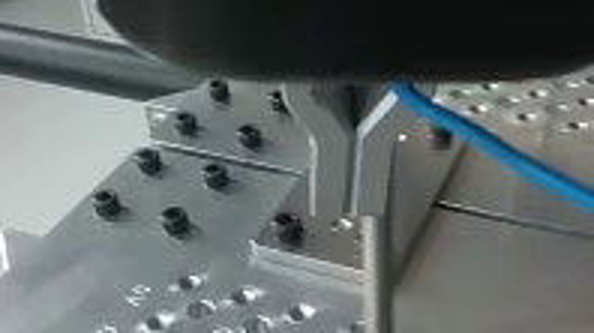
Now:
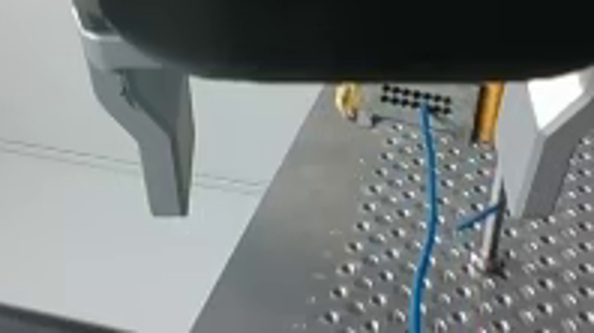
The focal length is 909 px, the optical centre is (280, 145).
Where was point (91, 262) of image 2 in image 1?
hidden
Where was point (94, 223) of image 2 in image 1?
hidden
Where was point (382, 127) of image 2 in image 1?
out of view
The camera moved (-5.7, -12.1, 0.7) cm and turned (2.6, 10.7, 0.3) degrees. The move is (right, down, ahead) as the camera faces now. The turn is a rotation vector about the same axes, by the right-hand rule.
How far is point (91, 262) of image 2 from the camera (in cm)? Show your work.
In image 1: hidden, so can't triangulate
Estimated depth ≈ 158.3 cm
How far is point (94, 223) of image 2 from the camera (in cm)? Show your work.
In image 1: hidden, so can't triangulate
Estimated depth ≈ 167.8 cm
